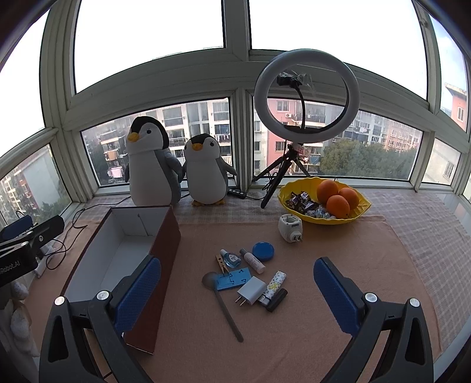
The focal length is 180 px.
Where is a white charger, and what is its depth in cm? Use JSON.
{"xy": [290, 225], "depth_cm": 40.9}
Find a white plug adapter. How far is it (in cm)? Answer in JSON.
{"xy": [250, 291], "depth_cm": 30.8}
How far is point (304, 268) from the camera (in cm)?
36.4
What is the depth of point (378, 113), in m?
0.442
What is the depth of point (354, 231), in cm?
43.9
